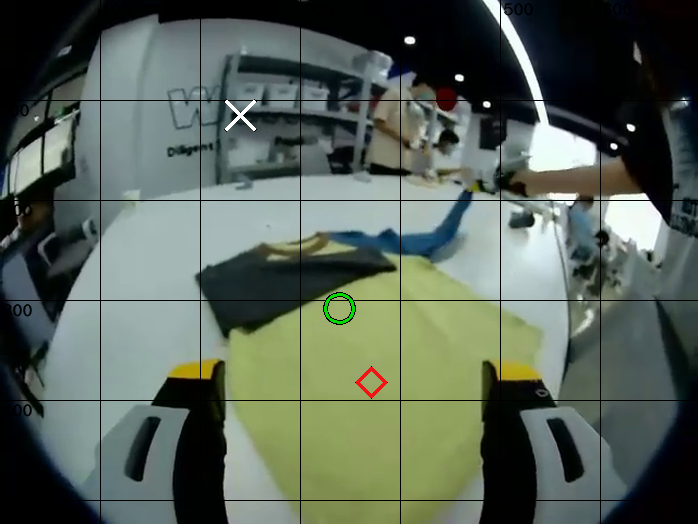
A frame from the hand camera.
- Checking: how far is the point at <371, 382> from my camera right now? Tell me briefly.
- Its depth is about 195 mm.
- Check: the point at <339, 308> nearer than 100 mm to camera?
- nope
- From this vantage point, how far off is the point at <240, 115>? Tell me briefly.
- That's 1809 mm.
